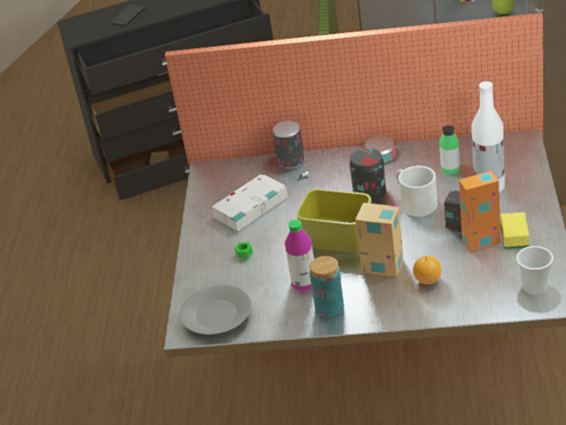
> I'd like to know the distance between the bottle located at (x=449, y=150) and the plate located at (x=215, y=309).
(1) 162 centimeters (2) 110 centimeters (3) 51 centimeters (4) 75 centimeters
4
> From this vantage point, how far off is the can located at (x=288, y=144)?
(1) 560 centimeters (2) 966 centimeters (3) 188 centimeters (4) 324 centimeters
4
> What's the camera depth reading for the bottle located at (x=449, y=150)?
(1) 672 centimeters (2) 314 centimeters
2
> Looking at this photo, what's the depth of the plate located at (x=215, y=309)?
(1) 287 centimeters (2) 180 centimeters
1
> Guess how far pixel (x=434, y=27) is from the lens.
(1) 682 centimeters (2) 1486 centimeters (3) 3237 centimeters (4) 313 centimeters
4
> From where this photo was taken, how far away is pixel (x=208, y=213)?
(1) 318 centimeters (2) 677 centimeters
1
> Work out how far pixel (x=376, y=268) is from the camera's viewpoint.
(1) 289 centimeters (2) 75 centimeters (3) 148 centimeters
1
